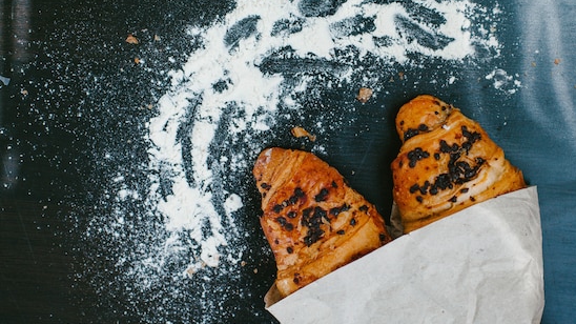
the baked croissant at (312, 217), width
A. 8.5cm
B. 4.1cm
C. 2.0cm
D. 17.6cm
A
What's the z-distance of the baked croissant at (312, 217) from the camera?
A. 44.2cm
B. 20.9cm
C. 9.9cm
A
